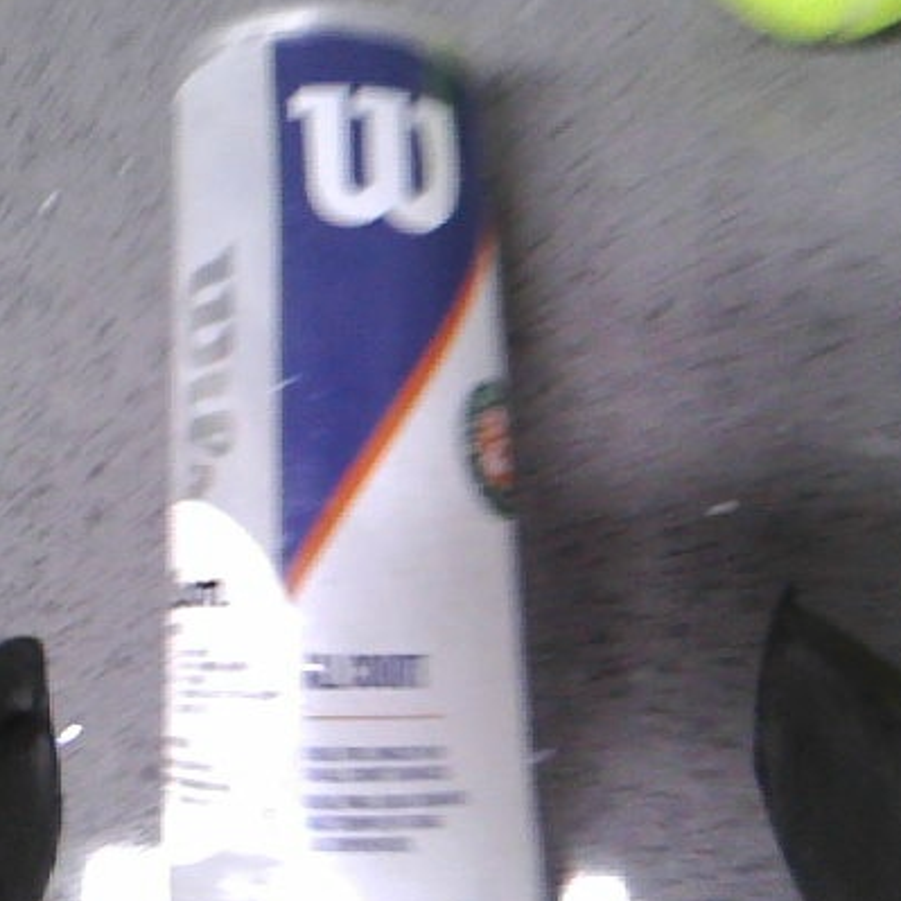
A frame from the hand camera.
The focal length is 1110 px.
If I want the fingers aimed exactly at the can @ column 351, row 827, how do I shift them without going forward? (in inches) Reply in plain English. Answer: To point right at the can, I need to shift 0.4 inches left and 2.9 inches down.
